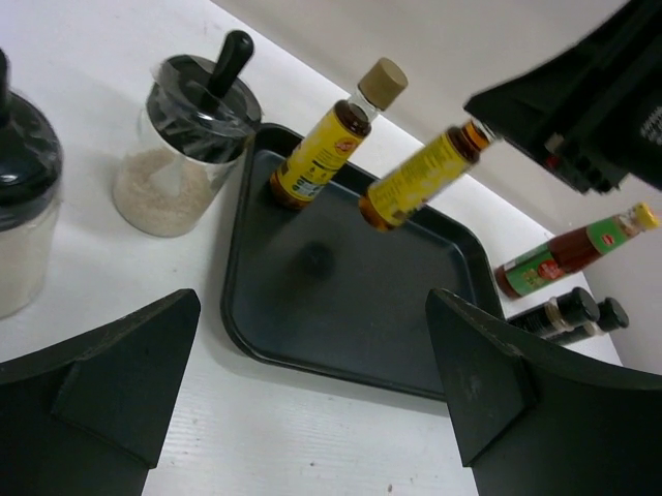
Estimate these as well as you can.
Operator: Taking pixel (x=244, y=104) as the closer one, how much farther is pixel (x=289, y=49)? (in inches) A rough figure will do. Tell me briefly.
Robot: Roughly 13in.
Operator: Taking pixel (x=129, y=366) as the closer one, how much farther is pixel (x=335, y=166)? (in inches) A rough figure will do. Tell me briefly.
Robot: Roughly 9in.
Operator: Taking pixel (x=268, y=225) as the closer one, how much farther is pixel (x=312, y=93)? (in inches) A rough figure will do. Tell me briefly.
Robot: Roughly 6in.
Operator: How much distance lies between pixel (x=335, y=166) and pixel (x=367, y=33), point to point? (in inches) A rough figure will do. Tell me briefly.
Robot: Roughly 12in.
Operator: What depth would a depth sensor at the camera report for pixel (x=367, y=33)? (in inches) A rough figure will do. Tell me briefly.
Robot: About 21in.
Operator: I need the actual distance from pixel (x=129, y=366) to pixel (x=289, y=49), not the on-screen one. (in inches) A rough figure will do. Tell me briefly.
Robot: They're about 22in apart.
